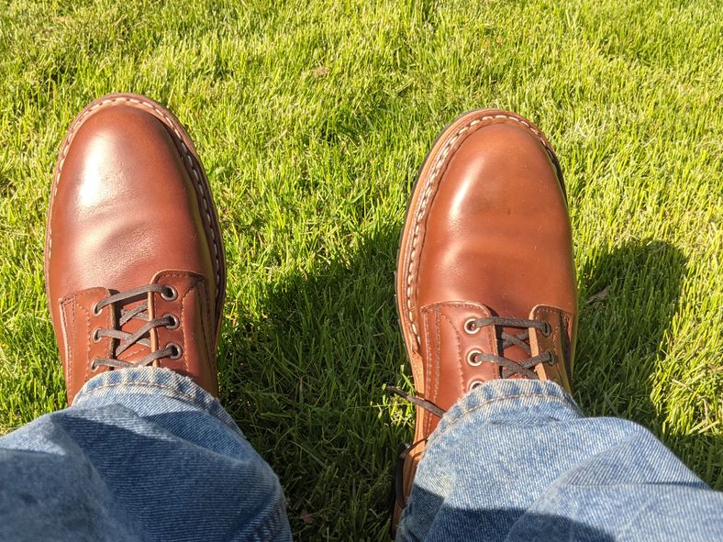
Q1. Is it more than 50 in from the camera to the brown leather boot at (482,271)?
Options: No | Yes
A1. No

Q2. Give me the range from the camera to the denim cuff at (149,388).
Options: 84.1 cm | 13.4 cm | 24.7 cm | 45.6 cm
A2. 45.6 cm

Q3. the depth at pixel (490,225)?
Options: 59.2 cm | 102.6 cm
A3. 59.2 cm

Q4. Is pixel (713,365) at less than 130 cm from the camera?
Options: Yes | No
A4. Yes

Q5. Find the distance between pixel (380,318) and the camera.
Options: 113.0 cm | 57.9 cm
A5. 57.9 cm

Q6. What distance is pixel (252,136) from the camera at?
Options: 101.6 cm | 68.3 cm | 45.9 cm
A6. 68.3 cm

